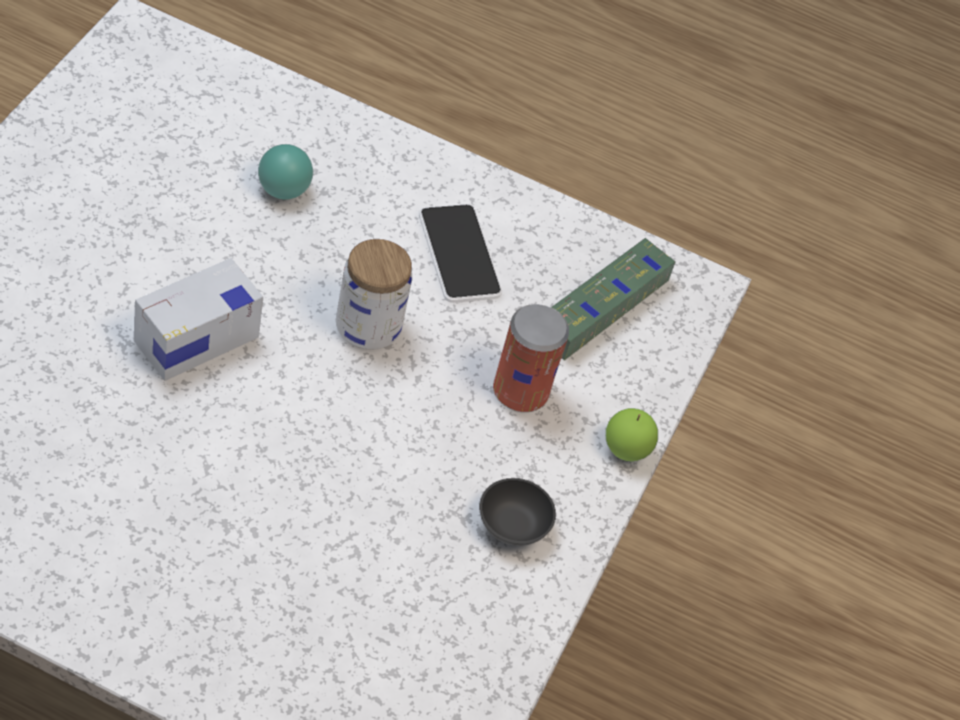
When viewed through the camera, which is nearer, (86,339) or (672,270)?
(86,339)

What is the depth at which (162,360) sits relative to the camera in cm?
209.0

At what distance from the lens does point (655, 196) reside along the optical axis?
341.7 centimetres

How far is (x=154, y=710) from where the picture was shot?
1866 mm

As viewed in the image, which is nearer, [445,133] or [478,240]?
[478,240]

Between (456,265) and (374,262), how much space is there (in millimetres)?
183

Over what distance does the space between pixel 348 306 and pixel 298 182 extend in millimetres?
209

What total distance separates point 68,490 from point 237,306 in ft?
0.899

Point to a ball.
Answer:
(285,171)

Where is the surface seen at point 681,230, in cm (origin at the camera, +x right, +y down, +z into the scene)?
(35.7, -23.0, 337.5)

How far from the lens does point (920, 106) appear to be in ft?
12.089

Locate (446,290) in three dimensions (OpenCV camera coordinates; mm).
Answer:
(-40, -82, 2250)

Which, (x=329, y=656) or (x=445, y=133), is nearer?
(x=329, y=656)

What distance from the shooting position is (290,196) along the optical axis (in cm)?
228.0

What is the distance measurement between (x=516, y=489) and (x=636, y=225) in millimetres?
1361

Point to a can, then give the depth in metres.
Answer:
[530,357], 2.084 metres

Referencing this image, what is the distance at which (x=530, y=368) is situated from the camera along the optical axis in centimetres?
209.9

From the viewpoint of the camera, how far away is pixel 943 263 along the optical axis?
3.431 meters

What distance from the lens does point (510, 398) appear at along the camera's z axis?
214.8cm
